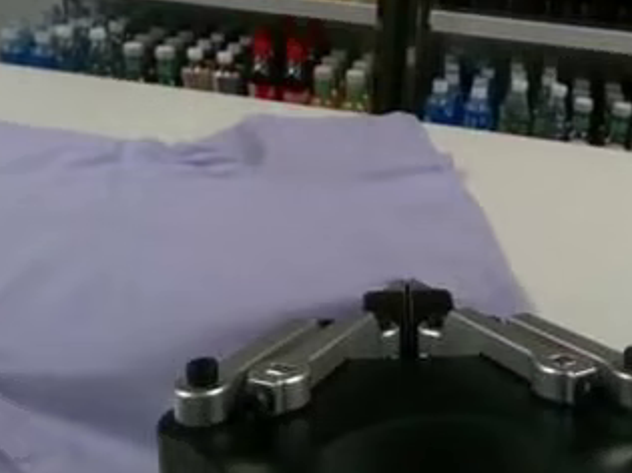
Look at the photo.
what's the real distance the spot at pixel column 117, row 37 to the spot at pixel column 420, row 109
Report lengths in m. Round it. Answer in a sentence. A string stretched from the spot at pixel column 117, row 37 to the spot at pixel column 420, row 109 would measure 0.7 m.
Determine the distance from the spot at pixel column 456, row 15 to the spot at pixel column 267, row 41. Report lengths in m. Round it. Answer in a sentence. The 3D distance between the spot at pixel column 456, row 15 and the spot at pixel column 267, row 41 comes to 0.4 m.
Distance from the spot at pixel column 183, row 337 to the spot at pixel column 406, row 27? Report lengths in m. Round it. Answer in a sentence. Going straight from the spot at pixel column 406, row 27 to the spot at pixel column 183, row 337 covers 1.1 m.
